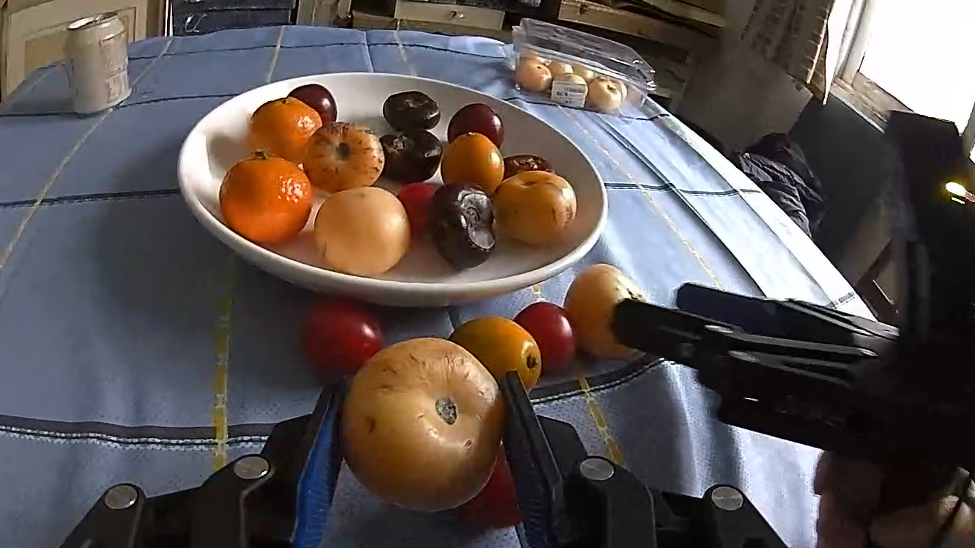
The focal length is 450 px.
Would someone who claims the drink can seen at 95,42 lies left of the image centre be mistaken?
no

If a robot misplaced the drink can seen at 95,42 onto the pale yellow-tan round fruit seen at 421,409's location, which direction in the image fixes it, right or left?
left

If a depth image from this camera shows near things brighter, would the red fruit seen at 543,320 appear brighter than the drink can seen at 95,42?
yes

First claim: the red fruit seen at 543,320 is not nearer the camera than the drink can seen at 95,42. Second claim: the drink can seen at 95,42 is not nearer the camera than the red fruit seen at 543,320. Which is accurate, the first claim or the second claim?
the second claim

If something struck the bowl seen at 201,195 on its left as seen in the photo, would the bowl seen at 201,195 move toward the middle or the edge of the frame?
the middle

